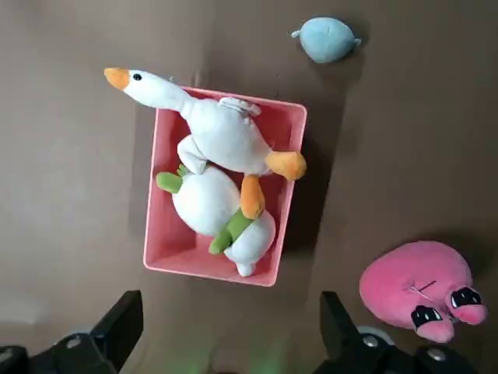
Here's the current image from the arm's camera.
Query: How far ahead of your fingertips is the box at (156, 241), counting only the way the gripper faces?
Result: 39.7 cm.
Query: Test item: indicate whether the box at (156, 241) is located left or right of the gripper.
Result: Left.
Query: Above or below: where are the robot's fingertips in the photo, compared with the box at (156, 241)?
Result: Below.
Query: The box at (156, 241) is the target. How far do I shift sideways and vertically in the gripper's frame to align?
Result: Left by 16.8 cm / down by 9.2 cm.
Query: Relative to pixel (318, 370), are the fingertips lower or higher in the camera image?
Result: Higher.
